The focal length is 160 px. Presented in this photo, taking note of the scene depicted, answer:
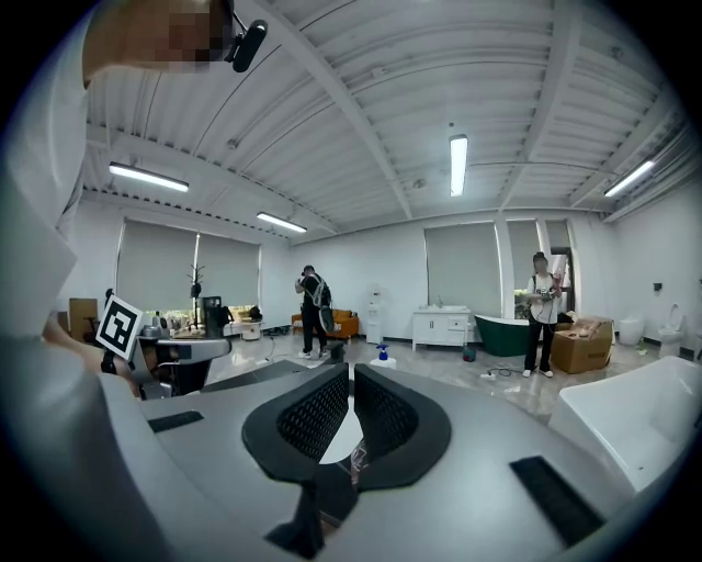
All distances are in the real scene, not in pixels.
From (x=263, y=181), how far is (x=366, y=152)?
64.31 inches

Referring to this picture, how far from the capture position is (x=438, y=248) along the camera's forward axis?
10.885 feet

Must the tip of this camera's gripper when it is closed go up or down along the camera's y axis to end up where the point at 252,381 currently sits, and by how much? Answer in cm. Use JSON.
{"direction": "down", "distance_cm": 38.6}

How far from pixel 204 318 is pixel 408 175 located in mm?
4588

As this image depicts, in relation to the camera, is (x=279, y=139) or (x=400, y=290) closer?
(x=279, y=139)

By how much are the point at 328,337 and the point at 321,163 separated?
339.2cm

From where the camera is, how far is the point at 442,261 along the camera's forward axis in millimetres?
3264

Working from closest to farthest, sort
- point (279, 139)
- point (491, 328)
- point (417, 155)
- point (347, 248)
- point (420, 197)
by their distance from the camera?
point (279, 139)
point (417, 155)
point (491, 328)
point (420, 197)
point (347, 248)

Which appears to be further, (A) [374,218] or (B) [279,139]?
(A) [374,218]

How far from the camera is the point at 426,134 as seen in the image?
1441 millimetres

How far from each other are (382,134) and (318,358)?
344.7 centimetres

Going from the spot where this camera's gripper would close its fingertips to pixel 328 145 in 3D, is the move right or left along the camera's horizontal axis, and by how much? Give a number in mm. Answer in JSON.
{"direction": "left", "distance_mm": 272}

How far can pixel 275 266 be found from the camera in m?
4.672

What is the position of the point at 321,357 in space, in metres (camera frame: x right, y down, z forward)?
(-0.538, 1.357, 2.840)

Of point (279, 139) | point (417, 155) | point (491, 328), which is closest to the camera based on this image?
point (279, 139)

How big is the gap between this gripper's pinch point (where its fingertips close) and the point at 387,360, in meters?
0.488

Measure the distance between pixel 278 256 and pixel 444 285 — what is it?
4.514m

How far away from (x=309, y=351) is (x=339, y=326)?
2.841 ft

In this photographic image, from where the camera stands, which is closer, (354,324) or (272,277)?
(354,324)

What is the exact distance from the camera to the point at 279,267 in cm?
477.4

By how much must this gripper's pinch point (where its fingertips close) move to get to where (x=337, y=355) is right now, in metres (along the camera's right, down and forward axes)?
(-0.049, 0.233, 0.515)

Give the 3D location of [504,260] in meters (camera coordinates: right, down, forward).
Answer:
(3.020, -0.436, 2.587)

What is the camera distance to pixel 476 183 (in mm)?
2185

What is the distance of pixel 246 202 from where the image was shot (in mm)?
2731

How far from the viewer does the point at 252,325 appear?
3604 millimetres

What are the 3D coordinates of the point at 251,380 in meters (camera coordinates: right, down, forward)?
(-0.449, 0.440, 0.617)

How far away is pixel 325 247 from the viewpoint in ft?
15.020
